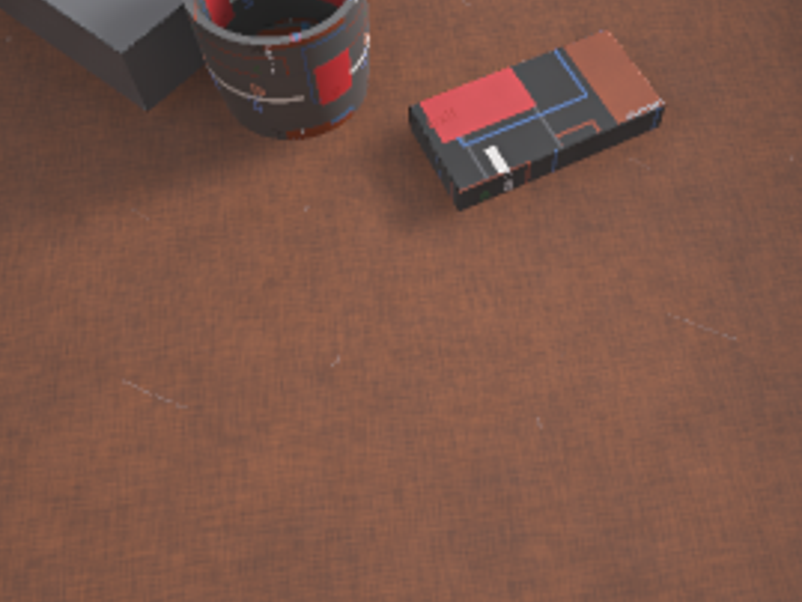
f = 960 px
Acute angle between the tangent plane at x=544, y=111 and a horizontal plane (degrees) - 0 deg
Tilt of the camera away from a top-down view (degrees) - 26 deg
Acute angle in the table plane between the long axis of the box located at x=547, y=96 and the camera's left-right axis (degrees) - 25 deg
